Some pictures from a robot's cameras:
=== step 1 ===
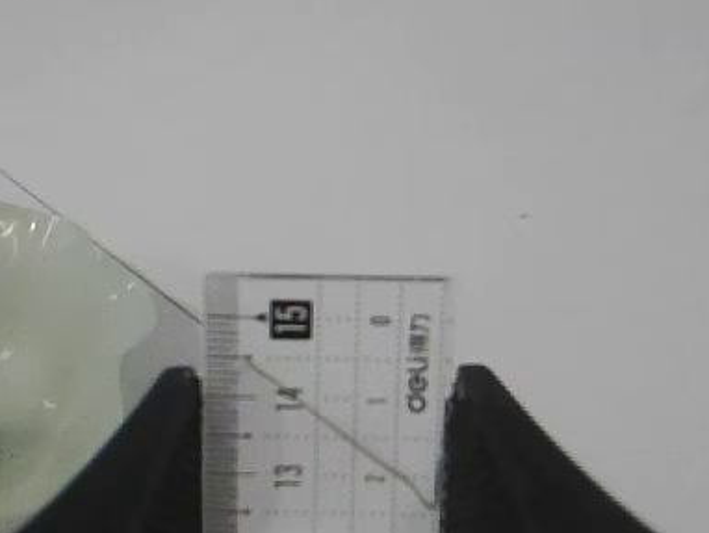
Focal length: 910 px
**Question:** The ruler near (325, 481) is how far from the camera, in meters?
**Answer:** 0.119 m

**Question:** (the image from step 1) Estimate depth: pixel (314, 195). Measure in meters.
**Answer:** 0.501 m

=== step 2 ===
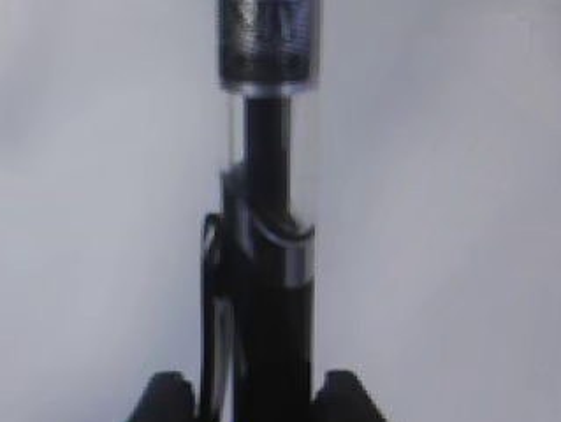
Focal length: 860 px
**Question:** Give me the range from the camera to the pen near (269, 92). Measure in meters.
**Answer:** 0.100 m

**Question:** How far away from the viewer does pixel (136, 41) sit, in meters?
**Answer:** 0.247 m

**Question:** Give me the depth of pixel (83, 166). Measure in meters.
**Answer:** 0.255 m

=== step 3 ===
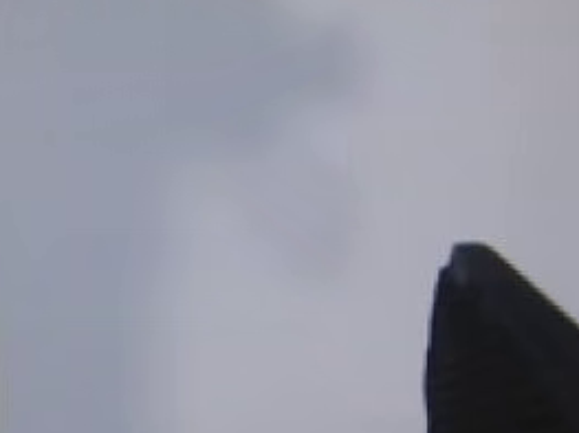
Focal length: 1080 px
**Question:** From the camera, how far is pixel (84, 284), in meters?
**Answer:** 0.373 m

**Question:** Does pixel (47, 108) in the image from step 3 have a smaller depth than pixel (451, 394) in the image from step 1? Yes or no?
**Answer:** no

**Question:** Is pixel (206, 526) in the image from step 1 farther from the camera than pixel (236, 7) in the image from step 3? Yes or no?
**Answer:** no

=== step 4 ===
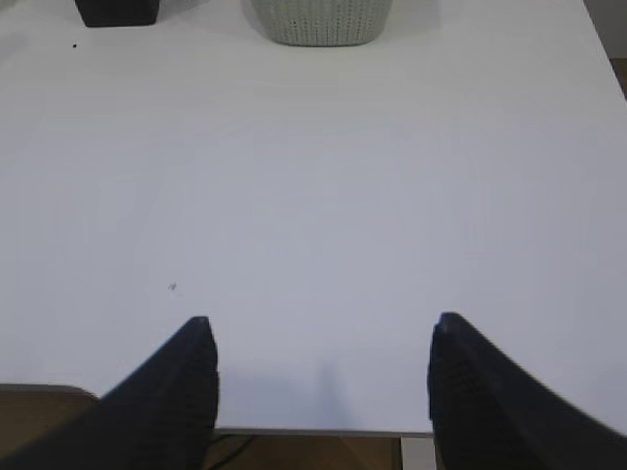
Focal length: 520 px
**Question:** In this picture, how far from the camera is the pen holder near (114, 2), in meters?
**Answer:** 0.535 m

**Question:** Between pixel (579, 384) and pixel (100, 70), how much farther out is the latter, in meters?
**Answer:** 0.176 m

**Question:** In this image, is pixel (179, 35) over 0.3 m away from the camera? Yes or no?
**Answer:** yes

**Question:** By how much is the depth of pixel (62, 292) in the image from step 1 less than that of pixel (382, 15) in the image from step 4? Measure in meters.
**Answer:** 0.130 m

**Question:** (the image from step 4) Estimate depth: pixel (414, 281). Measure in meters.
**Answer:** 0.385 m

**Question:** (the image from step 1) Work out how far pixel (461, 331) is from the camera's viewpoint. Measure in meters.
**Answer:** 0.410 m

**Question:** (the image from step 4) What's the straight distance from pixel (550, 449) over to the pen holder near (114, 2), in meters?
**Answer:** 0.583 m

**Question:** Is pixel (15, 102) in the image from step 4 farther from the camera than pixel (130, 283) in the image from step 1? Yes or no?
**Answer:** yes

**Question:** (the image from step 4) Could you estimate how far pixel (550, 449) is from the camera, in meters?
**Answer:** 0.069 m

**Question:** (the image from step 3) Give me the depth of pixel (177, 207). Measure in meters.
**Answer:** 0.375 m

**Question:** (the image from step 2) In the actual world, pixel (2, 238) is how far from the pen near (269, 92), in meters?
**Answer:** 0.181 m

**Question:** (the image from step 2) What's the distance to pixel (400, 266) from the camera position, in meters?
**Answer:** 0.261 m

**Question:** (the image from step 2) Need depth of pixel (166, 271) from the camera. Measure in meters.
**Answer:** 0.261 m

